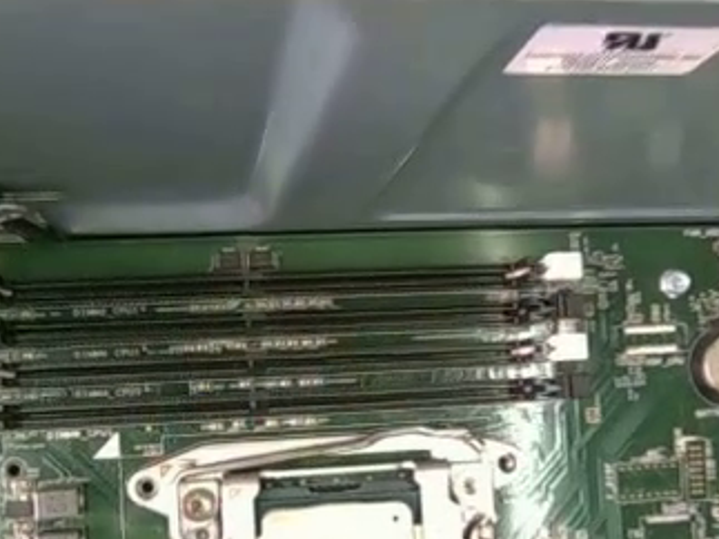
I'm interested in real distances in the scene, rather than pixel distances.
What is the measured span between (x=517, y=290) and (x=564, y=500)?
2.31 inches

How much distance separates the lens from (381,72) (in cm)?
13.9

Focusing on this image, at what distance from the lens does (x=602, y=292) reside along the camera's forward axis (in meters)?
0.25

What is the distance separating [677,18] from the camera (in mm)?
127

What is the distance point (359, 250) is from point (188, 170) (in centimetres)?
6.1

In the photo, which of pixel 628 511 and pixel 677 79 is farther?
pixel 628 511

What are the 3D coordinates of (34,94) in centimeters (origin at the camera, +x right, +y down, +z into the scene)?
(-5.4, -2.9, 14.8)

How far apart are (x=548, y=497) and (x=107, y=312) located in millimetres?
127

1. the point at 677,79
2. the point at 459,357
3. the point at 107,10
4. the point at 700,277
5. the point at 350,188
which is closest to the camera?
the point at 107,10

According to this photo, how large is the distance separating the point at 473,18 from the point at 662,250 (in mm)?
153

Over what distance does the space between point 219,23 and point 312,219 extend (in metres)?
0.11

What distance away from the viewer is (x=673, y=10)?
12.4 cm

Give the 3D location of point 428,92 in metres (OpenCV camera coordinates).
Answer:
(0.011, -0.028, 0.148)

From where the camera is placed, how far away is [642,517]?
0.24m

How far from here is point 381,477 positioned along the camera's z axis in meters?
0.23

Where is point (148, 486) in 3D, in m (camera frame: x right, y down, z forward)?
(-0.054, 0.056, 0.220)

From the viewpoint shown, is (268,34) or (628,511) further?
(628,511)

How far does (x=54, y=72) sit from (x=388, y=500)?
0.443 ft

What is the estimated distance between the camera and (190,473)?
21.8cm

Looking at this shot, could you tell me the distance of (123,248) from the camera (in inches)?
8.97

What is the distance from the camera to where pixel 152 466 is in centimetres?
21.9

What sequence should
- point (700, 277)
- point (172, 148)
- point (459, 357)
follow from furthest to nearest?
point (700, 277)
point (459, 357)
point (172, 148)

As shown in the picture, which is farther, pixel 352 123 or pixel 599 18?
pixel 352 123
